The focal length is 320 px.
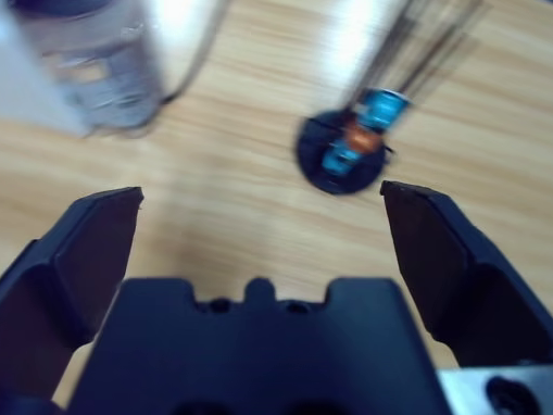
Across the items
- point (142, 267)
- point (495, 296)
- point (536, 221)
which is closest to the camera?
point (495, 296)

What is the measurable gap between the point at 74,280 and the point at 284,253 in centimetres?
27.4

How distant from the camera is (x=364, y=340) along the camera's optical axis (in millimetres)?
51

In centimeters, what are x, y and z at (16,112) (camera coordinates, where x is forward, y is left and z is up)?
(32.5, 27.5, 10.1)

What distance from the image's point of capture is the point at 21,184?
0.327 m

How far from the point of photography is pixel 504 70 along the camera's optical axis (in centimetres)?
45.1

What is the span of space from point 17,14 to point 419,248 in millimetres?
273

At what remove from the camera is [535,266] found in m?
0.373

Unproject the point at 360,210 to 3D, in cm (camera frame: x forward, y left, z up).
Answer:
(36.8, -9.4, -0.3)

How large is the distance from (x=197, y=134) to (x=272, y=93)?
4.19 inches

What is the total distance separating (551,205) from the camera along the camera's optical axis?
39.8 cm

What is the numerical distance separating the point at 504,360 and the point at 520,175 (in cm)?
42.5

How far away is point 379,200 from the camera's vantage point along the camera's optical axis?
37.4 cm

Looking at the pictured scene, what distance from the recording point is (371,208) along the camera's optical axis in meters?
0.370

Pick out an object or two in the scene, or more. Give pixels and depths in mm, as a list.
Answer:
- capsule stand (343,153): 309 mm

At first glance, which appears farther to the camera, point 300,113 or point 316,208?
point 300,113

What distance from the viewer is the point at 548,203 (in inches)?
15.70

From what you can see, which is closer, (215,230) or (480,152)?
(215,230)
